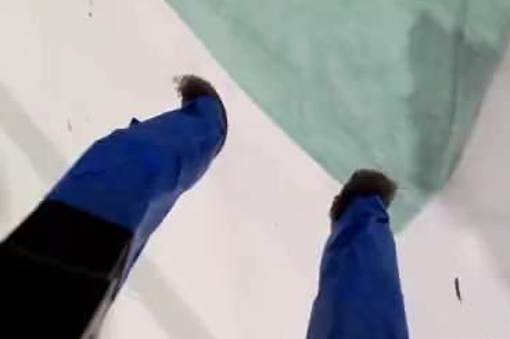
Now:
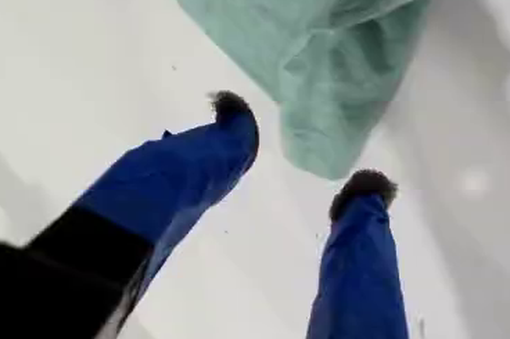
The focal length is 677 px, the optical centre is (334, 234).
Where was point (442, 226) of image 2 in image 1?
[466, 173]
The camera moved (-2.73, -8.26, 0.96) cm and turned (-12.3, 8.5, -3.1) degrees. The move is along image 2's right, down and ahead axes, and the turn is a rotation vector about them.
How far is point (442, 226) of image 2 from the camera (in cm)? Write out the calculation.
In image 1: (466, 173)
Lens distortion: small
With the camera's turn undone = (466, 173) rotated by (12.3, -8.5, 3.1) degrees = (374, 28)
Disparity in y = 28 − 226 = -198 px
Pixels from centre = 28 − 234 = -206 px
Depth = (focal length × move down − pixels from centre × move ahead) / disparity = (677 × (-8.26) − (-206) × 0.96) / (-198) = (-5592.02 − (-197.76)) / (-198) = -5394.26 / (-198) = 27.2 cm
